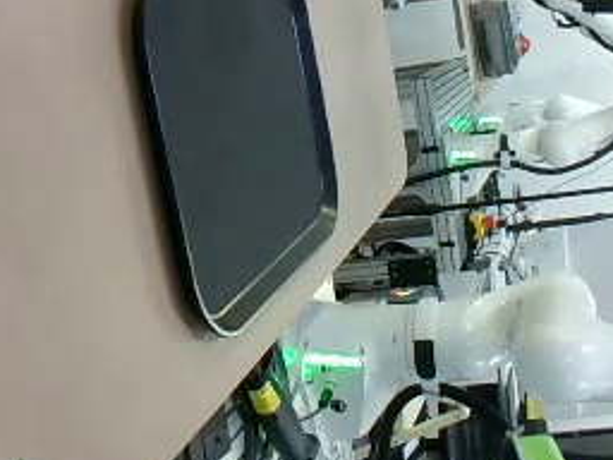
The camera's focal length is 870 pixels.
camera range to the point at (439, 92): 2.62 meters
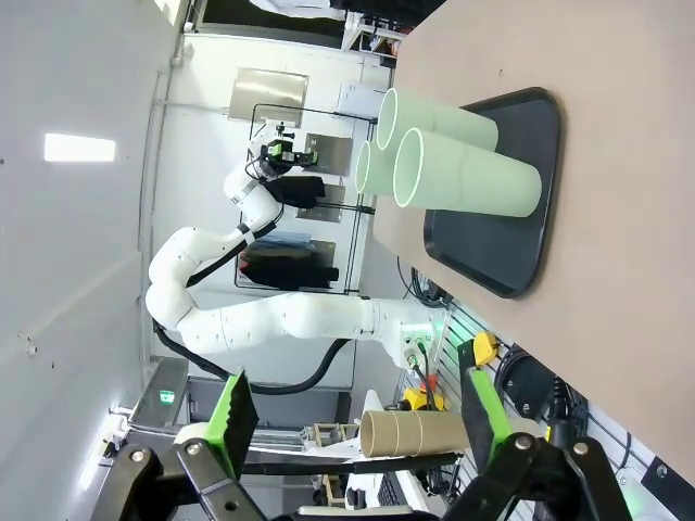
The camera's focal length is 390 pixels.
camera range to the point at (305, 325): 0.88 meters
